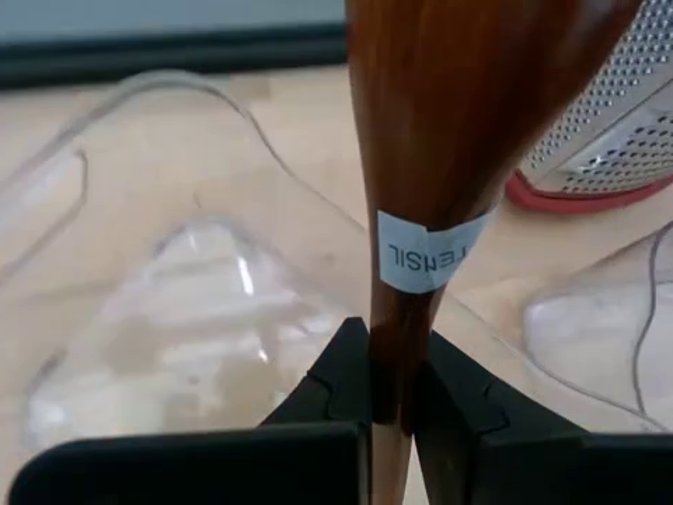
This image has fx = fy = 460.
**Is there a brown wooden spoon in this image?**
Yes

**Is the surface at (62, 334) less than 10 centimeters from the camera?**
No

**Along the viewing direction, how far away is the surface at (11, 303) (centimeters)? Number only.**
21.9

